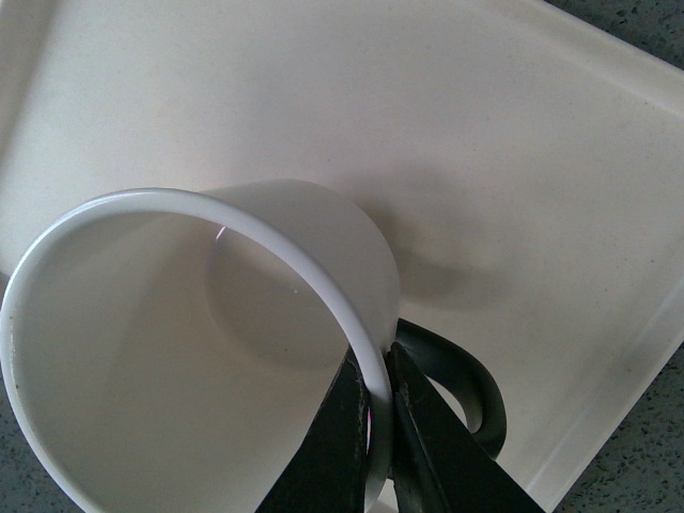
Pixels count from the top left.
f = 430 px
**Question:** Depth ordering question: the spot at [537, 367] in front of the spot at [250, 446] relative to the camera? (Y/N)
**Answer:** N

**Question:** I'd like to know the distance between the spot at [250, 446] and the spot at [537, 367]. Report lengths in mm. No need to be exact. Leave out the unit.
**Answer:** 119

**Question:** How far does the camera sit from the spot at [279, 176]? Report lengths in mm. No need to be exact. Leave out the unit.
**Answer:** 181

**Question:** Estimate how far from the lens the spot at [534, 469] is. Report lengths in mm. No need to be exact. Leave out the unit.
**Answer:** 182

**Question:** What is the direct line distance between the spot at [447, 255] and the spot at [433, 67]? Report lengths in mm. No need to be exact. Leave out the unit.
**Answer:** 75

